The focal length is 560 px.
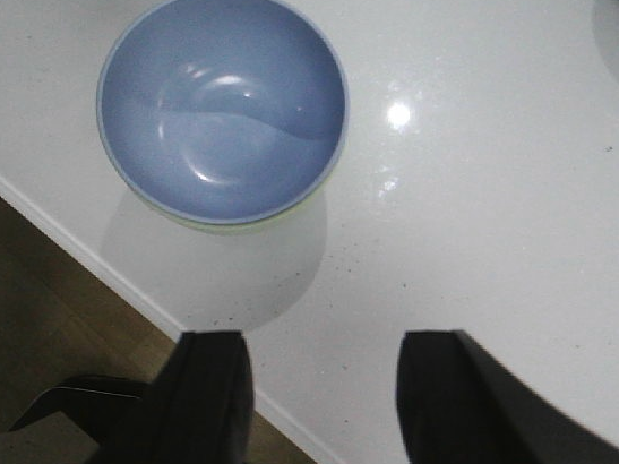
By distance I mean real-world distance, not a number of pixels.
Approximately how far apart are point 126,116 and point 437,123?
0.202 metres

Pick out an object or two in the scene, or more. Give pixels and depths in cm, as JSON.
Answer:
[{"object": "blue bowl", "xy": [222, 104], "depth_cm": 35.8}]

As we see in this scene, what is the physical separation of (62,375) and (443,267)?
3.343 ft

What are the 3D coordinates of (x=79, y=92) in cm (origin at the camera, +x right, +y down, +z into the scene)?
(-16.0, -9.7, 39.0)

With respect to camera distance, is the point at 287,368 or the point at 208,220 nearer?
the point at 208,220

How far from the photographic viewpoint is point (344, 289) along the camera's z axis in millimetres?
341

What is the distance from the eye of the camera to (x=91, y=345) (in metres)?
1.160

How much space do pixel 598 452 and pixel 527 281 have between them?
0.934 ft

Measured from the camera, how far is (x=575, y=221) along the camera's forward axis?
35.5cm

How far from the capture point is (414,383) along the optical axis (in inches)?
3.80

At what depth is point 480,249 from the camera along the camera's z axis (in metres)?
0.349

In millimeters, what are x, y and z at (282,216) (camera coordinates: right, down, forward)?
(-14, -8, 294)

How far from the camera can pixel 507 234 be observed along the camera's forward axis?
35.2 centimetres

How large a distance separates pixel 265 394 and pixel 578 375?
0.591ft

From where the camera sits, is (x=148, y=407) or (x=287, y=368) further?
(x=287, y=368)

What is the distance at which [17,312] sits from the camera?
3.880 feet

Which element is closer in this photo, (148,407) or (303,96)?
(148,407)

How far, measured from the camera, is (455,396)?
9.0 centimetres
